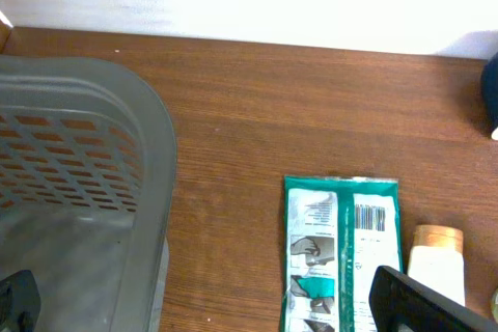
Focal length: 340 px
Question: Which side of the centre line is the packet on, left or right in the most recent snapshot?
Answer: Right

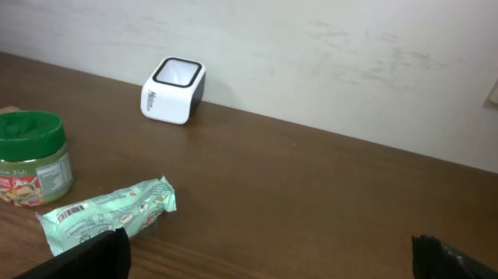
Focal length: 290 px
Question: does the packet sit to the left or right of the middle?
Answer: Left

